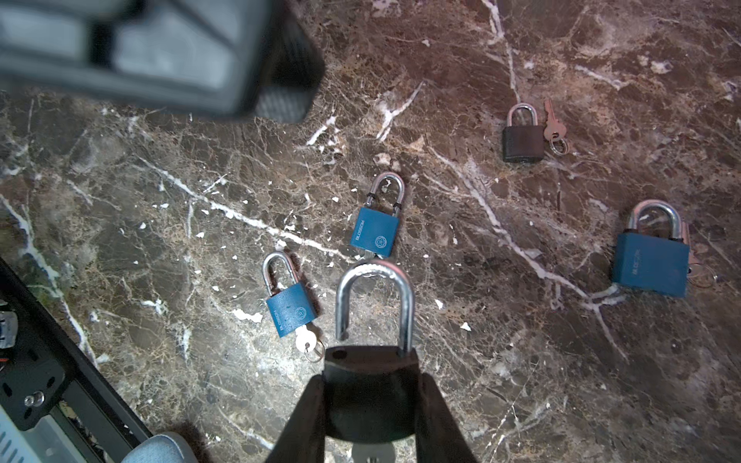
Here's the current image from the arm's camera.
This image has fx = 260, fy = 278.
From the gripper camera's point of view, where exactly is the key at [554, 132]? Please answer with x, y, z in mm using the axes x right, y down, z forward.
(168, -91, 233)

